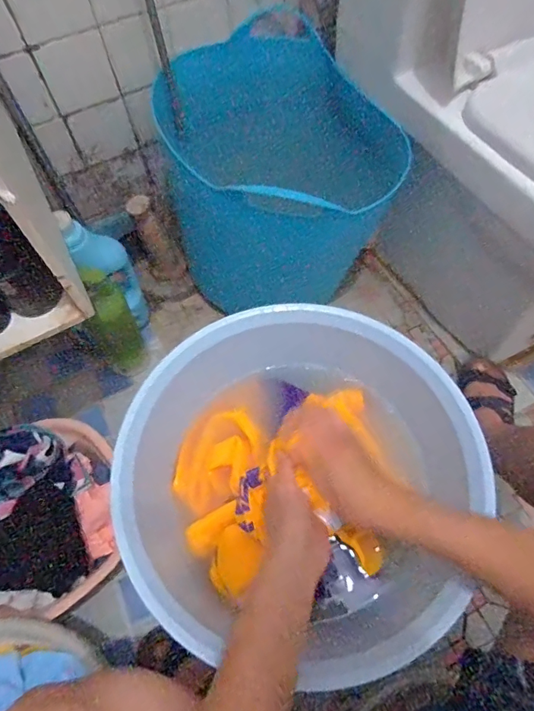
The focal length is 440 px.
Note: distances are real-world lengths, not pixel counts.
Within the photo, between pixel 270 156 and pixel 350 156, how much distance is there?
170 millimetres

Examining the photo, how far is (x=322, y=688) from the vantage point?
0.389 meters

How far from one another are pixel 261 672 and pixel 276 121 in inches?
36.54

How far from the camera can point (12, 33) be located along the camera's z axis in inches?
25.92

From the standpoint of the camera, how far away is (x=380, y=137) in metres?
0.877

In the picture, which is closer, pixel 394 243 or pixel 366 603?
pixel 366 603

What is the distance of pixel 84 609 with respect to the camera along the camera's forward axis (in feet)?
2.022

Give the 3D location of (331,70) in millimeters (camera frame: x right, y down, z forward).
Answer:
(124, -546, 841)

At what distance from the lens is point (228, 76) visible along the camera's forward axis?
33.09 inches

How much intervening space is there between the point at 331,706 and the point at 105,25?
96.0cm

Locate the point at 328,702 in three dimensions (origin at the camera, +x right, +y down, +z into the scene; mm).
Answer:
(55, 312, 398)

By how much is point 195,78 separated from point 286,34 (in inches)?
7.33

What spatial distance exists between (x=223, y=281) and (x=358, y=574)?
71.2 centimetres

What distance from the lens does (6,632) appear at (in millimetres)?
622

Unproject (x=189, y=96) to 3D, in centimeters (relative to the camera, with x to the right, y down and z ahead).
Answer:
(-14.7, -49.2, 83.3)

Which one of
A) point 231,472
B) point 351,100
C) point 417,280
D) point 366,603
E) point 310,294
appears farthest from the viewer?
point 310,294

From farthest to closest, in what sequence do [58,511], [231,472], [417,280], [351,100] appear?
[417,280]
[351,100]
[58,511]
[231,472]

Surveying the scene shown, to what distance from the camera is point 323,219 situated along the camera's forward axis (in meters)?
0.970

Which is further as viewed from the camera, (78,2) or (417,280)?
(417,280)

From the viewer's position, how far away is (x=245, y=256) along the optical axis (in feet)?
3.288

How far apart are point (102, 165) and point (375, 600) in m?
0.887

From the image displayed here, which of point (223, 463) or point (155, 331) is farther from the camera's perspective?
point (155, 331)

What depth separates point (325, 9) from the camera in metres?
0.780
